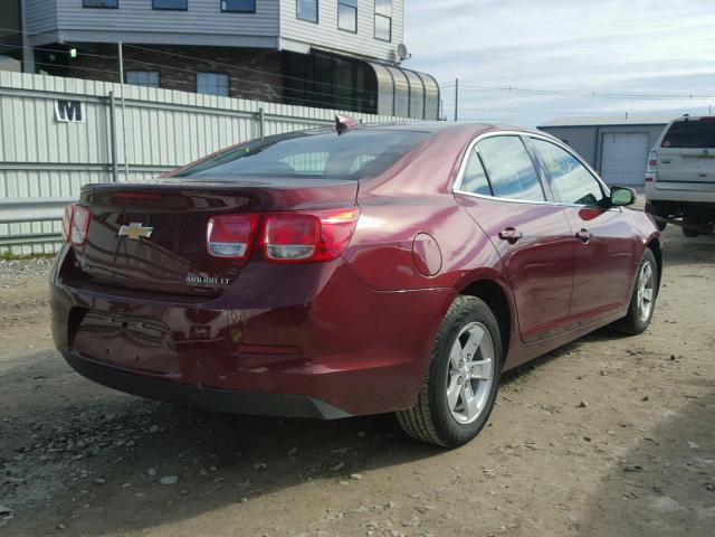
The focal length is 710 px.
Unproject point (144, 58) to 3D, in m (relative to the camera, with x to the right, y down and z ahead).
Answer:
(-6.32, -6.22, 21.16)

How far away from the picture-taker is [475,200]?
12.0 feet

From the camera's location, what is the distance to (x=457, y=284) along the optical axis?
129 inches

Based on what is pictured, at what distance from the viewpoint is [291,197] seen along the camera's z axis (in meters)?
2.85

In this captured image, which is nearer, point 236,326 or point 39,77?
point 236,326

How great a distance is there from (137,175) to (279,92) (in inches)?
443

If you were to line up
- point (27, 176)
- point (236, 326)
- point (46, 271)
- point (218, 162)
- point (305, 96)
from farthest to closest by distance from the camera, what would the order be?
point (305, 96) > point (27, 176) > point (46, 271) > point (218, 162) > point (236, 326)

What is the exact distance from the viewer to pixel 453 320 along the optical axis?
129 inches

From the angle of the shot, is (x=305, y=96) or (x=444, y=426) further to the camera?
(x=305, y=96)

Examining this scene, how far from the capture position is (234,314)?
2.76 metres

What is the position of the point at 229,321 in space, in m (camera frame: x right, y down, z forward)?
(-0.50, 0.21, 2.76)

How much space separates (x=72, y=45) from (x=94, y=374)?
19.9 meters

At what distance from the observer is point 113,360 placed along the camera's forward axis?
3.10 meters

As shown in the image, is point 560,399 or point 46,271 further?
point 46,271

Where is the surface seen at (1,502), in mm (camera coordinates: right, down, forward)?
(-1472, 968, 2947)

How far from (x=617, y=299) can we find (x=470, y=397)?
205cm

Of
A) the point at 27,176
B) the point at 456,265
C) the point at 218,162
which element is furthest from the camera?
the point at 27,176

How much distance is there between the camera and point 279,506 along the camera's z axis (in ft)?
9.56

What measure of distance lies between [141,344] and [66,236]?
887mm

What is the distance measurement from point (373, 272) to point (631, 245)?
2.99m

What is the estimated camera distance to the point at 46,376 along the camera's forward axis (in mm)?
4578

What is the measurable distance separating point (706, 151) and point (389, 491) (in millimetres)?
9083

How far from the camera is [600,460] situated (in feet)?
11.0
